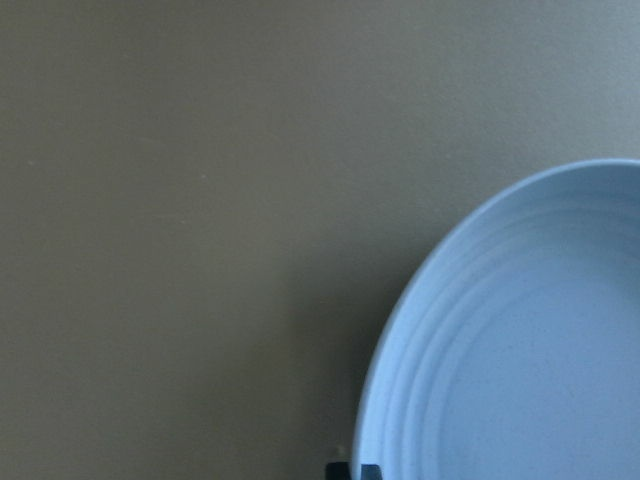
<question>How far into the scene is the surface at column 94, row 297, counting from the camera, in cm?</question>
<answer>Somewhere near 17.0 centimeters.</answer>
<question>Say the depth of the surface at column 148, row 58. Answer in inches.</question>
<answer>Approximately 7.1 inches.</answer>
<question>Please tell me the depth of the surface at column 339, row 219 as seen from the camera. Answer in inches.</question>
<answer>7.3 inches or so.</answer>
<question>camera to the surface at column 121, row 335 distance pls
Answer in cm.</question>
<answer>Close to 17.1 centimeters.</answer>
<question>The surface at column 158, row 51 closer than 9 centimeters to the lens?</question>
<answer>no</answer>
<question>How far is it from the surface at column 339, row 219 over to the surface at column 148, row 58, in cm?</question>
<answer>Straight line: 9.7 centimeters.</answer>
